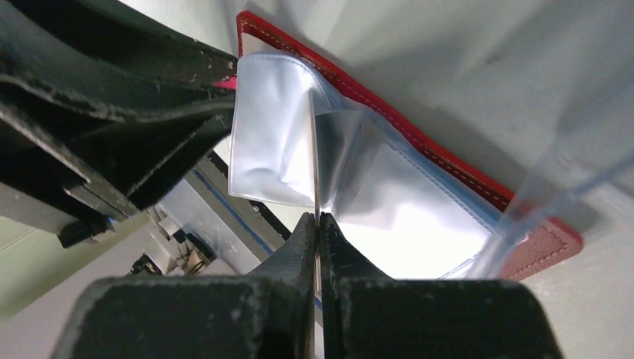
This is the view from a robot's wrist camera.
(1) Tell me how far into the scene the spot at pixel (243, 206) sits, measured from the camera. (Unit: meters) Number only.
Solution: 0.317
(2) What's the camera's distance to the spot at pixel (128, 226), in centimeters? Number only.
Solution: 193.5
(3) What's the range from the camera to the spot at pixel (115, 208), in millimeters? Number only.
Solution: 125
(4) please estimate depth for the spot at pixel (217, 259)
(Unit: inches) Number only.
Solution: 24.0
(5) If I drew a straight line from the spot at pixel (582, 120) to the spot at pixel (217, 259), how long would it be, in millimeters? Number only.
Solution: 610
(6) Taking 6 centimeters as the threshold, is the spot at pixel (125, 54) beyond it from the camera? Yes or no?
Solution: yes
